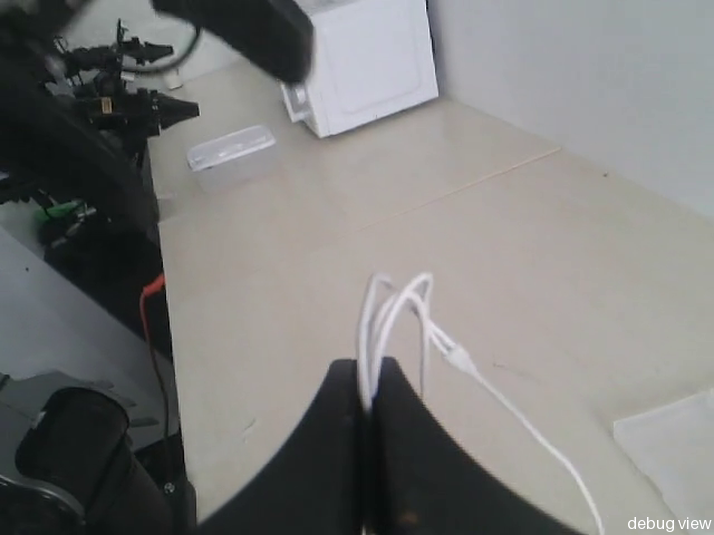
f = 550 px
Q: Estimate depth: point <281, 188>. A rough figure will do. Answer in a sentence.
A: It's roughly 108 cm from the lens.
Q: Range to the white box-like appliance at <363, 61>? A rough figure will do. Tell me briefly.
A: Close to 117 cm.
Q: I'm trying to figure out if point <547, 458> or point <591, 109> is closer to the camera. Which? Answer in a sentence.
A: Point <547, 458> is nearer.
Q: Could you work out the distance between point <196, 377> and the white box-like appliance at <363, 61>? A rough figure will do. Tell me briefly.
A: Around 77 cm, point to point.
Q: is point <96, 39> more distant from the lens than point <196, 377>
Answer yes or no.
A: yes
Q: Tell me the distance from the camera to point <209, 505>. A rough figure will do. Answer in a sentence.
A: It's 54 cm away.
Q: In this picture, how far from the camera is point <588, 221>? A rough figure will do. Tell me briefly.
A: About 77 cm.
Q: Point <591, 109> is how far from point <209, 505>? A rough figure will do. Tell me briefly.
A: Straight line: 75 cm.
